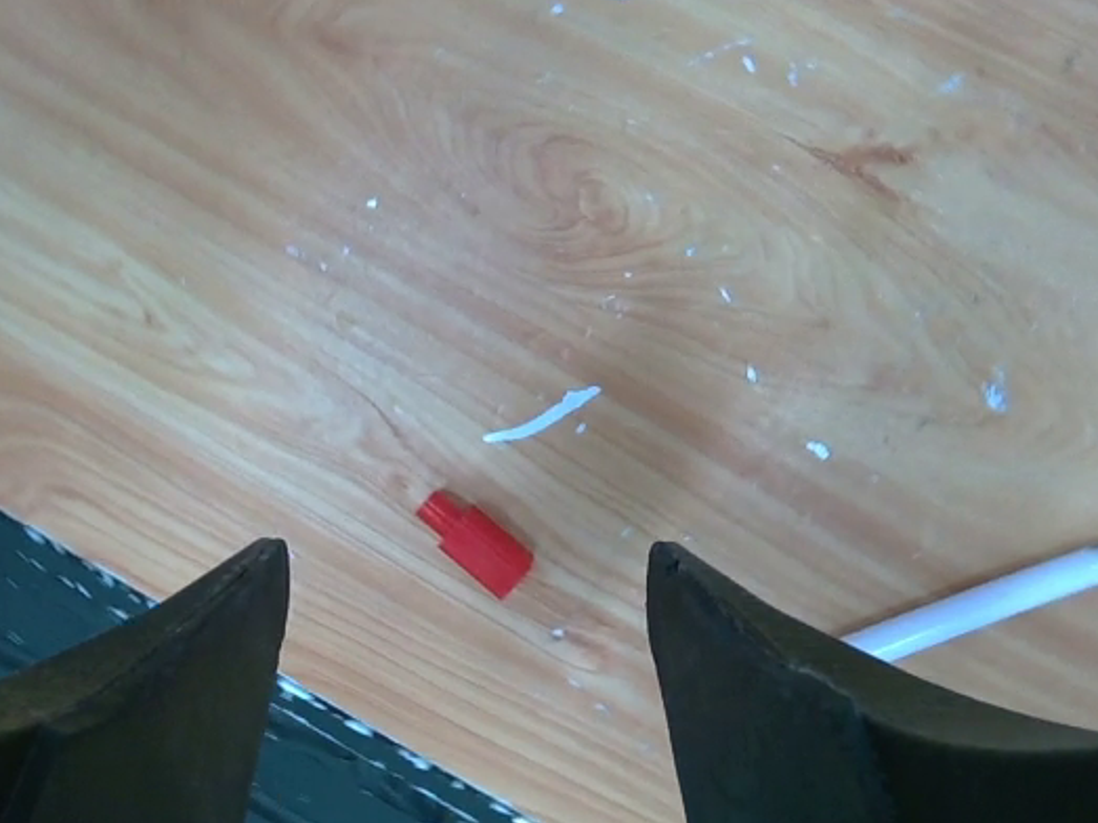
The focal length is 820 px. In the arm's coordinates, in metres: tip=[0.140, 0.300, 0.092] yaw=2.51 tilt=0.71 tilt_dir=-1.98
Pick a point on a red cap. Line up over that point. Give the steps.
Red cap: pixel (490, 553)
Going straight down, the gripper lands at: (503, 473)
Offset right in the image ≈ -0.002 m
Offset up in the image ≈ -0.021 m
Image right, in the arm's axes = (cos(yaw), sin(yaw)) = (cos(2.51), sin(2.51)) = (-0.807, 0.590)
Image up, in the arm's axes = (-sin(yaw), cos(yaw)) = (-0.590, -0.807)
Move = offset right * image right + offset up * image up = -0.002 * (-0.807, 0.590) + (-0.021) * (-0.590, -0.807) = (0.014, 0.016) m
Goal = tip + move = (0.140, 0.300) + (0.014, 0.016) = (0.154, 0.316) m
Length of the move = sqrt(0.014^2 + 0.016^2) = 0.021 m
Lined up to begin with (within 0.02 m)? 0.021 >= 0.02, so no
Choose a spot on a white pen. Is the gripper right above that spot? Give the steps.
White pen: pixel (1078, 572)
Going straight down, the gripper lands at: (503, 473)
Offset right in the image ≈ 0.143 m
Offset up in the image ≈ -0.017 m
Image right, in the arm's axes = (cos(yaw), sin(yaw)) = (cos(2.51), sin(2.51)) = (-0.807, 0.590)
Image up, in the arm's axes = (-sin(yaw), cos(yaw)) = (-0.590, -0.807)
Move = offset right * image right + offset up * image up = 0.143 * (-0.807, 0.590) + (-0.017) * (-0.590, -0.807) = (-0.105, 0.098) m
Goal = tip + move = (0.140, 0.300) + (-0.105, 0.098) = (0.035, 0.398) m
Length of the move = sqrt((-0.105)^2 + 0.098^2) = 0.144 m
Lined up (within 0.02 m)? 0.144 >= 0.02, so no
